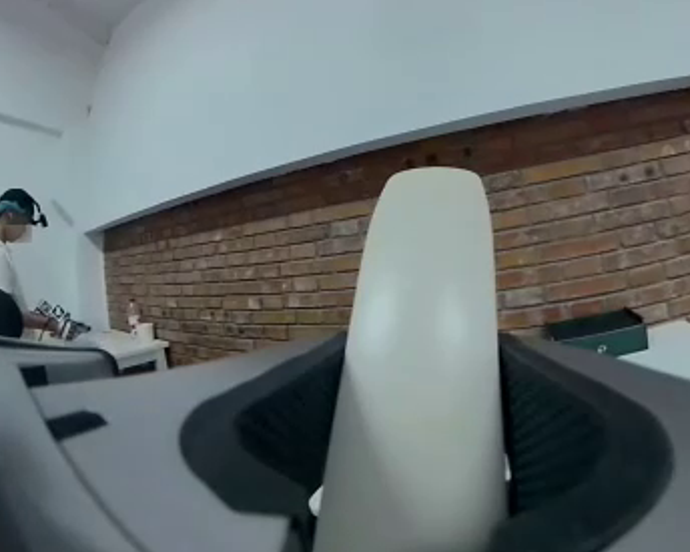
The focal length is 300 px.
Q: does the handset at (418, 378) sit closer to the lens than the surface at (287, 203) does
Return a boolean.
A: True
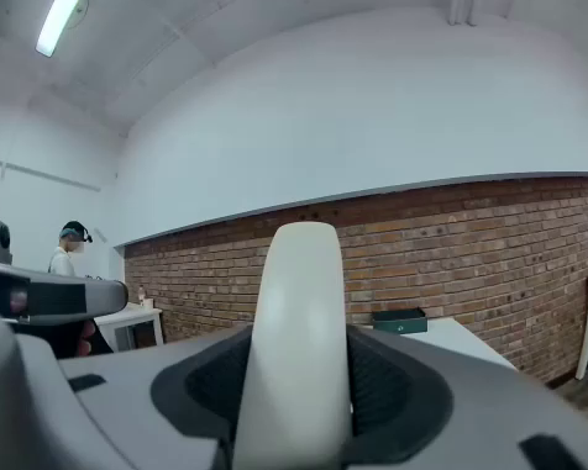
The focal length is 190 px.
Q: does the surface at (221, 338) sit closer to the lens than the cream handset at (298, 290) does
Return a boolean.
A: True
